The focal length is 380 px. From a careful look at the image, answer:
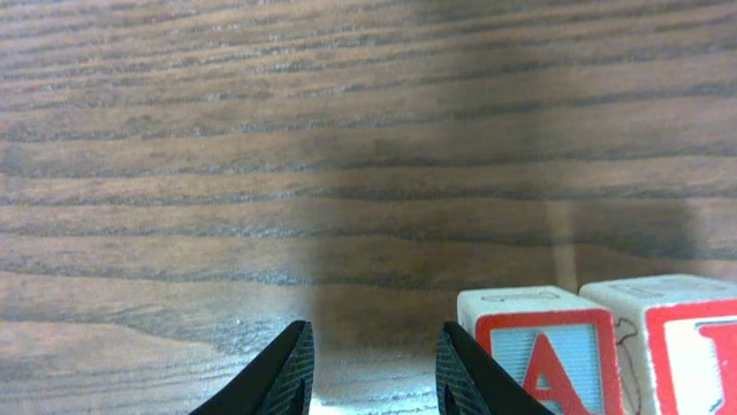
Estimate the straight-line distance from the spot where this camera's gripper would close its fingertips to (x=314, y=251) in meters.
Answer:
0.033

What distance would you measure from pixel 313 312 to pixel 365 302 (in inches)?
0.64

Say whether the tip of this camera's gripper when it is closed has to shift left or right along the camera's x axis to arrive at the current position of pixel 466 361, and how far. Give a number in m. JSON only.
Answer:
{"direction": "right", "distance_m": 0.019}

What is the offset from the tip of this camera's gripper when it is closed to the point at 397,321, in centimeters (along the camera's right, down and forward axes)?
(0.9, 0.0, 1.7)

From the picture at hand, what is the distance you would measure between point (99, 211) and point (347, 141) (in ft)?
0.281

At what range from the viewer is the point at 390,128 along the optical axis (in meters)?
0.116

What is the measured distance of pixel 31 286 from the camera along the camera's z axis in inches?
4.86

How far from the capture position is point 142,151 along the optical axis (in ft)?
0.402

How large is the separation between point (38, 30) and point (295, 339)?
0.464ft

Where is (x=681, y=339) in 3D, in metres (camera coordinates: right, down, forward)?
(0.065, 0.028, 0.078)

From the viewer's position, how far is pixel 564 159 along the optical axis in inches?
4.37

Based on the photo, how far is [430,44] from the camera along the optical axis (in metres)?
0.116

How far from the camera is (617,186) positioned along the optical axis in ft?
0.358

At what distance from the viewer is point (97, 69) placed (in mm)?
126

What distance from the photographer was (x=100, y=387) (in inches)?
4.71

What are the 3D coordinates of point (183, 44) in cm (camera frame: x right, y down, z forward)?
(-6.2, -5.4, 12.3)

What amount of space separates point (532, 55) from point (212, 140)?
0.104m

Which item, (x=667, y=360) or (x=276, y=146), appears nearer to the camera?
(x=667, y=360)

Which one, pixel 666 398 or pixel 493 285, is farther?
pixel 493 285

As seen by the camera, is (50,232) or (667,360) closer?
(667,360)

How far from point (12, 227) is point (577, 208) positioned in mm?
183

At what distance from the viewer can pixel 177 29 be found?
124 mm

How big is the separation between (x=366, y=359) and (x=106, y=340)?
0.279ft

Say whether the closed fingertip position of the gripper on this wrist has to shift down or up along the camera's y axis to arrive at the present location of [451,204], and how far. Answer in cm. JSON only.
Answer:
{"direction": "up", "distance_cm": 3.5}

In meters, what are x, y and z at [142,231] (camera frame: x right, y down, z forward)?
(-0.075, 0.008, 0.121)
